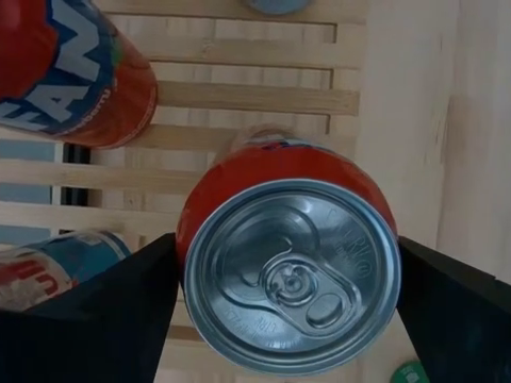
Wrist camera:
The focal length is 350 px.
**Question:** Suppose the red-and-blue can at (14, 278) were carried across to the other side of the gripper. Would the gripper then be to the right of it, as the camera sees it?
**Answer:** no

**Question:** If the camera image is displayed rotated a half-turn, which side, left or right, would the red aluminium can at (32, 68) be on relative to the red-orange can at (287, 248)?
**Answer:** right

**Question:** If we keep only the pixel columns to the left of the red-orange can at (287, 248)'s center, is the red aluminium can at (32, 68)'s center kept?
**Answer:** yes

